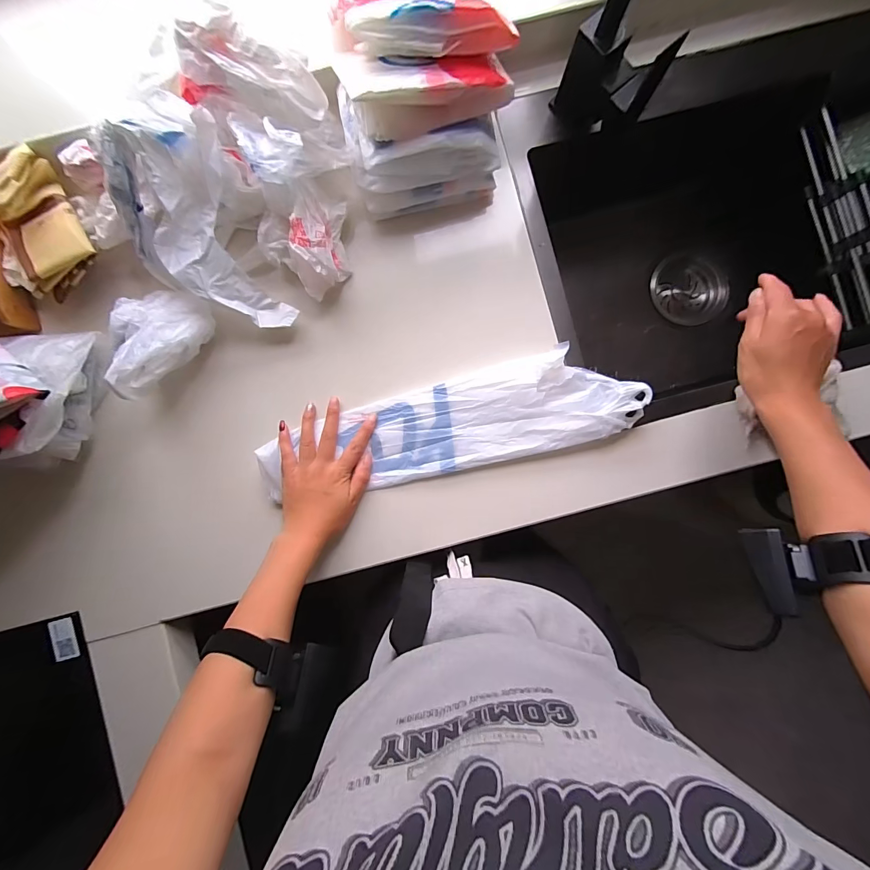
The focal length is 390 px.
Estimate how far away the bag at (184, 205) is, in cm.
42.7
